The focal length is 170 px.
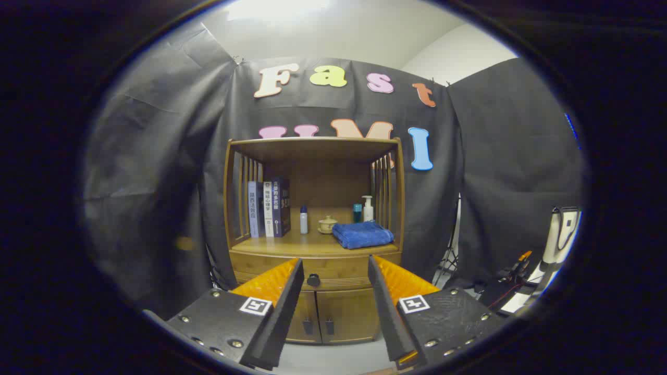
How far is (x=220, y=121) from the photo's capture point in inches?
28.12

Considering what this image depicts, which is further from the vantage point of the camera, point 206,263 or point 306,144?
point 206,263

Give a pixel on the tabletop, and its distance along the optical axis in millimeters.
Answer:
(292, 244), 558 millimeters

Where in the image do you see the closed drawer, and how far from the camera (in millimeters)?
(333,268), 449 millimeters

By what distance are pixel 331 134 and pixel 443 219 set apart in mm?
925

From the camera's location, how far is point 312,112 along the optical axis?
2.709 feet

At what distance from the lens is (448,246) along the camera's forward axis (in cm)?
104.7

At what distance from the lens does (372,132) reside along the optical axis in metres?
0.882

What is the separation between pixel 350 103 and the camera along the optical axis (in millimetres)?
855

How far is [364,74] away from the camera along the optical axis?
0.882 metres

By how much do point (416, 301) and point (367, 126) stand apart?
37.91 inches

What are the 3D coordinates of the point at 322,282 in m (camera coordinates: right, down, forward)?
(-0.045, 0.300, 0.442)

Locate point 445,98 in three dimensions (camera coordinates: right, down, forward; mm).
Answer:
(918, -940, 997)

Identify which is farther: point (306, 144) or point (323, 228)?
point (323, 228)

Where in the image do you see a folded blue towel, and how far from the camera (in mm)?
(362, 234), 523 mm

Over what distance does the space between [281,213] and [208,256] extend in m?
0.503

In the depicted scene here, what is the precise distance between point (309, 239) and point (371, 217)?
0.295 m

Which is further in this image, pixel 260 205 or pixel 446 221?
pixel 446 221

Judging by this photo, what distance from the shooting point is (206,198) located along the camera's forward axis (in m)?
0.666

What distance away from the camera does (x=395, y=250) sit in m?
0.481
